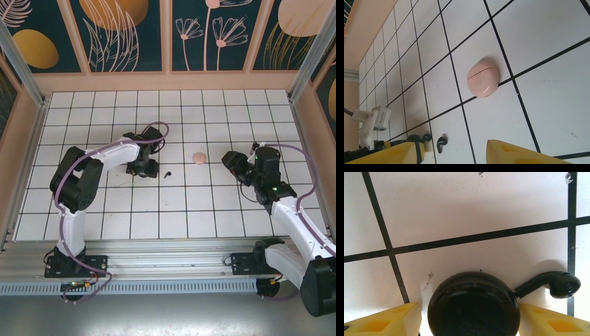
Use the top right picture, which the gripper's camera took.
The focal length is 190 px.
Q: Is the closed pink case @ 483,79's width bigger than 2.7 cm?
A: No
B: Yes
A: B
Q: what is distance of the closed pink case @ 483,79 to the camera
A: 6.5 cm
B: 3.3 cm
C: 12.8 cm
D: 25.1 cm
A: D
